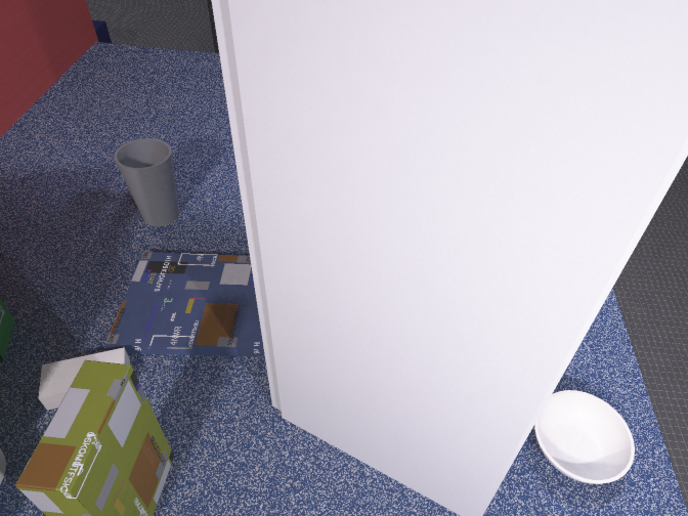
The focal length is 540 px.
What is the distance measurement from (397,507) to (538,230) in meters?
0.339

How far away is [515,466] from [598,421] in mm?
101

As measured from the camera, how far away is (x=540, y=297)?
0.269 meters

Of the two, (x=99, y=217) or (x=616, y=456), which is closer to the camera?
(x=616, y=456)

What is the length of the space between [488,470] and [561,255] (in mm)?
226

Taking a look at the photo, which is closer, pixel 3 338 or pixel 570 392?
pixel 570 392

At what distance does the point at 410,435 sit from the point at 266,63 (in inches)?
11.96

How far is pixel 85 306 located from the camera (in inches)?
25.18

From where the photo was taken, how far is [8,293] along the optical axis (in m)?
0.652

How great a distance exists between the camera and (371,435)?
0.467 meters

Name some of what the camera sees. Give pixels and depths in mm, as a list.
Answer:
- cup (149, 180): 674 mm
- bowl (585, 437): 525 mm
- book (189, 307): 621 mm
- box (99, 449): 373 mm

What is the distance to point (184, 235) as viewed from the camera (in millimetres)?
725

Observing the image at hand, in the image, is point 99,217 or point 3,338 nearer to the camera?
point 3,338

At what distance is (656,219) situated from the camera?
2.155 m

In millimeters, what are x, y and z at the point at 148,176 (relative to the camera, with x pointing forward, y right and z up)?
(669, -234, 98)

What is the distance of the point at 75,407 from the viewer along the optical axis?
380 millimetres

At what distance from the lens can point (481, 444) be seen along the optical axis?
1.263 feet

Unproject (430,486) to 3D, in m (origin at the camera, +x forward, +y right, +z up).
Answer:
(0.471, 0.077, -0.203)
